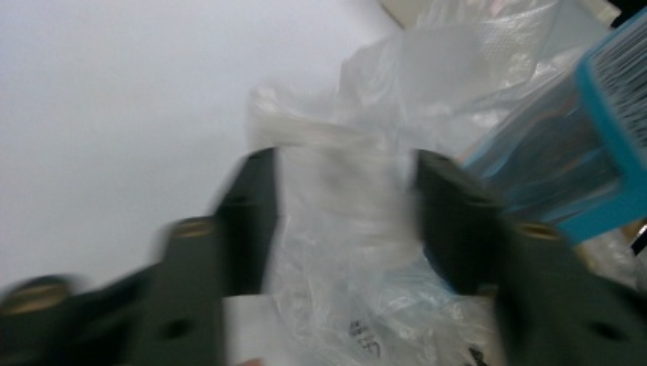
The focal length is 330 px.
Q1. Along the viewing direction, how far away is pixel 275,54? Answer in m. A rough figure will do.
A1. 0.31 metres

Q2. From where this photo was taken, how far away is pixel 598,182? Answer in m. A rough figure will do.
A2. 0.10 metres

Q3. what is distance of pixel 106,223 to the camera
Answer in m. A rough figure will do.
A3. 0.18 metres

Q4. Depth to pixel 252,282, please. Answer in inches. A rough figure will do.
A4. 3 inches

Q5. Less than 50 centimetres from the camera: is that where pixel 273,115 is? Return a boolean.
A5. true

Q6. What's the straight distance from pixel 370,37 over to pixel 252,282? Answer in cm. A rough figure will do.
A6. 36 centimetres

